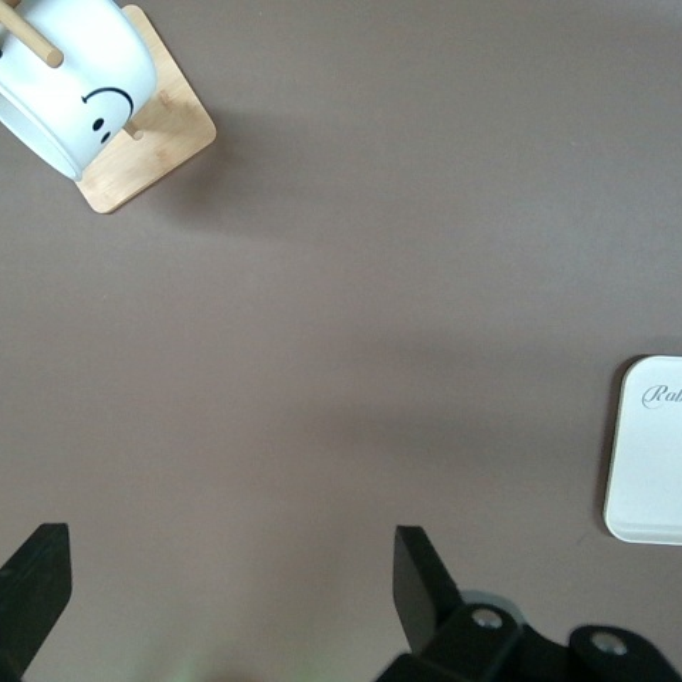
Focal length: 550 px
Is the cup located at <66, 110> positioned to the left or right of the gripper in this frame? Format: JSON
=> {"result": "left"}
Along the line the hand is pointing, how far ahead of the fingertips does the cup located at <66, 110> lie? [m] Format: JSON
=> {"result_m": 0.171}
